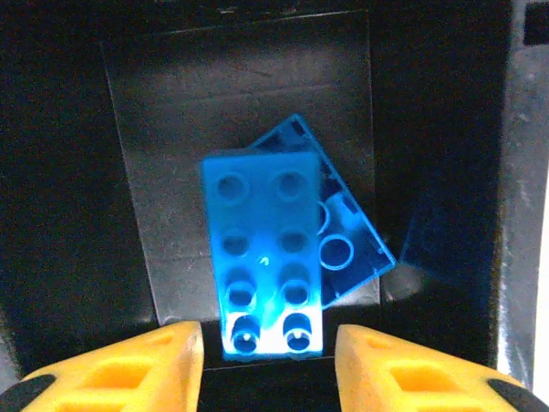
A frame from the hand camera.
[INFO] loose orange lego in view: No.
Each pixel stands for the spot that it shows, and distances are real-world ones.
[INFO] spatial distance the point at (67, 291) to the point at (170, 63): 0.085m.
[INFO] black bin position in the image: (64, 215)
